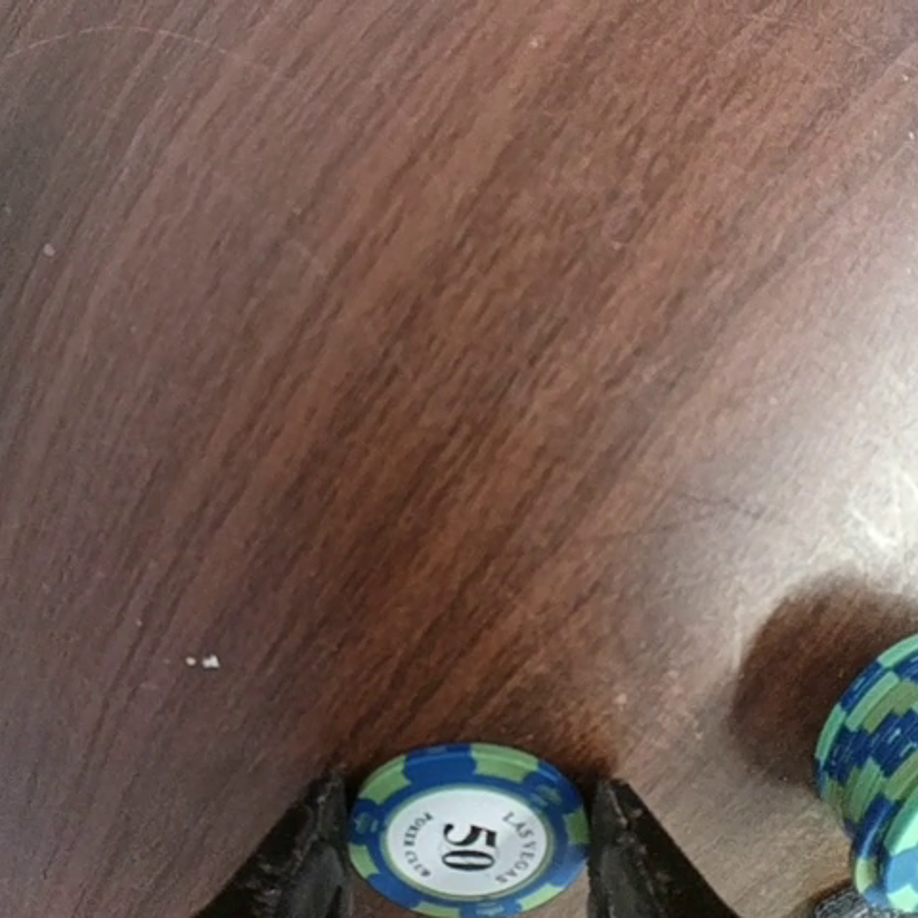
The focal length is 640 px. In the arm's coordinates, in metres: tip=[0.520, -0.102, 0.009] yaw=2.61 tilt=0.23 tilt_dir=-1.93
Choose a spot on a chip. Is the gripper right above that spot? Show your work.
Chip: at (469, 830)
Where the gripper would land: (469, 812)
Gap right in the image: about 0.000 m
Gap up in the image: about -0.001 m
Image right, in the arm's axes = (cos(yaw), sin(yaw)) = (cos(2.61), sin(2.61)) = (-0.862, 0.507)
Image up, in the arm's axes = (-sin(yaw), cos(yaw)) = (-0.507, -0.862)
Move = gap right * image right + gap up * image up = 0.000 * (-0.862, 0.507) + (-0.001) * (-0.507, -0.862) = (0.001, 0.001) m
Target = tip + move = (0.520, -0.102) + (0.001, 0.001) = (0.521, -0.101) m
Length of the move = sqrt(0.001^2 + 0.001^2) = 0.001 m
Lined up (within 0.02 m)? 0.001 < 0.02, so yes
